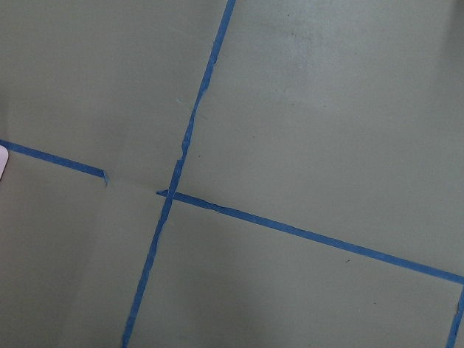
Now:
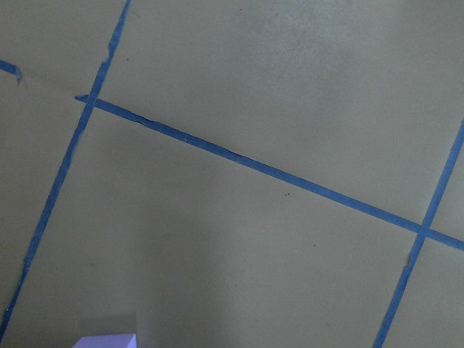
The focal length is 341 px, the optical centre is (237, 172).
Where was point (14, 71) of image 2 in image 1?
[102, 175]
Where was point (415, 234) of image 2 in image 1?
[462, 285]
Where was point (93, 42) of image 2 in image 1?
[168, 144]
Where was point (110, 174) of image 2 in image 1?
[192, 256]
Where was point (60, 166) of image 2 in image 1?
[148, 253]
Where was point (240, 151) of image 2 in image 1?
[302, 227]
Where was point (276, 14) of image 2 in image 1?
[324, 106]
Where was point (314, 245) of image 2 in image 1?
[375, 303]
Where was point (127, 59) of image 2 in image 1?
[198, 156]
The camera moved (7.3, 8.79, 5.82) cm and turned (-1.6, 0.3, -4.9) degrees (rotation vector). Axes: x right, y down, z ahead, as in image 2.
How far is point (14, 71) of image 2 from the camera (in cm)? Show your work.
Match in image 1: (102, 175)
Lens distortion: small
With the camera's turn undone = (102, 175) rotated by (1.6, -0.3, 4.9) degrees = (100, 154)
Shift in x = 100 − 14 = 86 px
Pixels from centre = 100 − 237 = -137 px
Depth = (focal length × move right − pixels from centre × move ahead) ÷ shift = (341 × 7.3 − (-137) × 5.82) ÷ 86 = (2489.3 − (-797.34)) ÷ 86 = 3286.64 ÷ 86 = 38.2 cm
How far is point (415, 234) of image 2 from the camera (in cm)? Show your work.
Match in image 1: (462, 285)
Lens distortion: small
With the camera's turn undone = (462, 285) rotated by (1.6, -0.3, 4.9) degrees = (447, 293)
Shift in y = 293 − 234 = 59 px
Pixels from centre = 293 − 172 = 121 px
Depth = (focal length × move down − pixels from centre × move ahead) ÷ shift = (341 × 8.79 − 121 × 5.82) ÷ 59 = (2997.39 − 704.22) ÷ 59 = 2293.17 ÷ 59 = 38.9 cm
